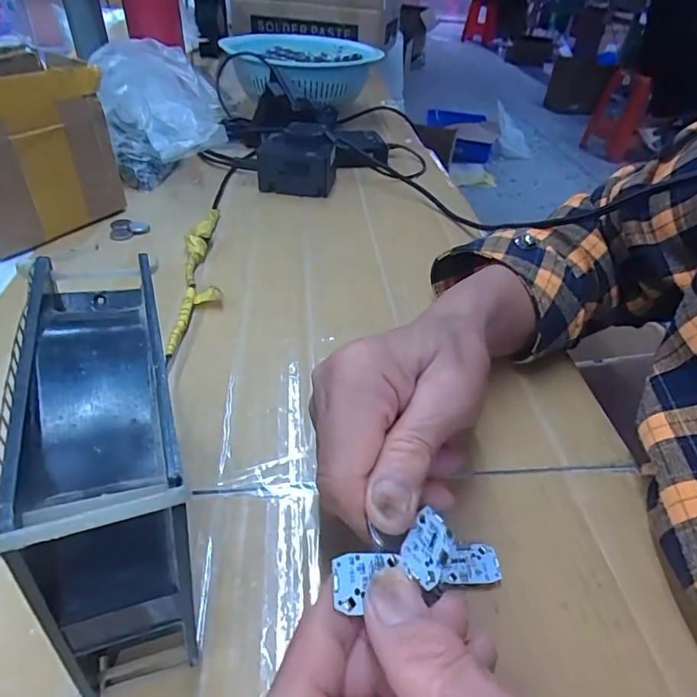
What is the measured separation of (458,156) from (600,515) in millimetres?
2646

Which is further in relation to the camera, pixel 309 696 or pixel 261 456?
pixel 261 456

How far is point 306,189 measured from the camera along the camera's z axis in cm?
51.2

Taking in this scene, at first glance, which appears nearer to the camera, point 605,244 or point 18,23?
point 605,244

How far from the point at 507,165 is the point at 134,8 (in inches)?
95.05

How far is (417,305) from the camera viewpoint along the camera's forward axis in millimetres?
371

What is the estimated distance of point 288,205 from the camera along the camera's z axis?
50.8 centimetres

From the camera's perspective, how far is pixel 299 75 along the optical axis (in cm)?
61.6

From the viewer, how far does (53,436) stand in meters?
0.128

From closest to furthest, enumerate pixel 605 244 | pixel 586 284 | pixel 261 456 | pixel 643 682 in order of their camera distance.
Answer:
pixel 643 682
pixel 261 456
pixel 586 284
pixel 605 244

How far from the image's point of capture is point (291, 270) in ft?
1.335

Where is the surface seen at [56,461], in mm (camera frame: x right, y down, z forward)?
(-77, 30, 126)

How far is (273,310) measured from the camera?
0.358 meters

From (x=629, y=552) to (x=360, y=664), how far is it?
0.155 m

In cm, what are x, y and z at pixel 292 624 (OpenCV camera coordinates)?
(-2.4, 11.6, 20.1)

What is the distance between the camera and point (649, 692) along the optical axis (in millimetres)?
191

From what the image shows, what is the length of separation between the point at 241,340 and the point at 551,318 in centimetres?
20.3

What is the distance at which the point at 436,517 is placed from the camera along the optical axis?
7.58 inches

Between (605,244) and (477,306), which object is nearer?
(477,306)

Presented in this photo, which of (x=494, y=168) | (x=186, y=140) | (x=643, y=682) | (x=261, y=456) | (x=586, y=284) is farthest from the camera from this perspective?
(x=494, y=168)

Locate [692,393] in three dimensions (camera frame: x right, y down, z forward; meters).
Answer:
(0.174, 0.023, 0.241)

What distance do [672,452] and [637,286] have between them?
0.148 meters

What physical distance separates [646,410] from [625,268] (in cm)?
12.5
